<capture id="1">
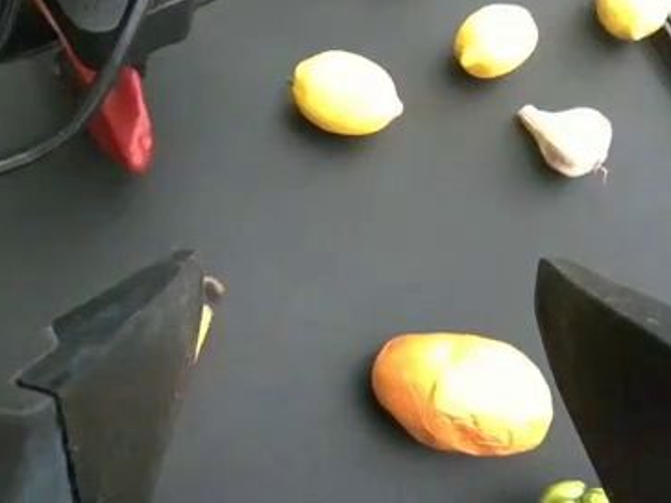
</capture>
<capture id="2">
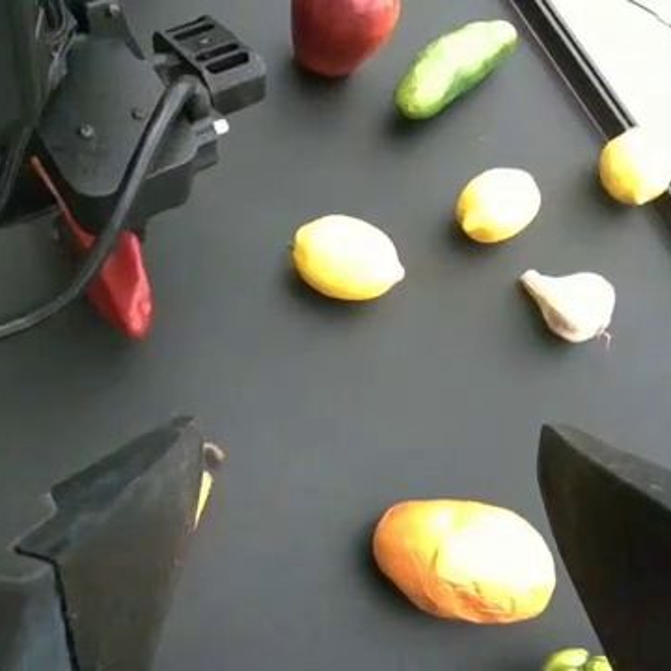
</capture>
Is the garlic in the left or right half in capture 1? right
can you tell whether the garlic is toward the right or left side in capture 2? right
